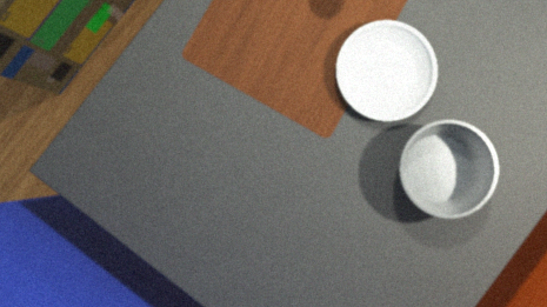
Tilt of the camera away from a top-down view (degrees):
1 degree
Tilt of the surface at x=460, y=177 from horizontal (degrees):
0 degrees
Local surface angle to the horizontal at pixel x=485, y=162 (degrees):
77 degrees
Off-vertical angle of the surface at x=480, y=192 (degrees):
12 degrees
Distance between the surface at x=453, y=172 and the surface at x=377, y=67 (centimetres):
17cm
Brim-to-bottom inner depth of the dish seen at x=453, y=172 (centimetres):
5cm
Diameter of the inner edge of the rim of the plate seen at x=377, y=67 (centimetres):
12cm
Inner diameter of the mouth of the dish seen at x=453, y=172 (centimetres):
11cm
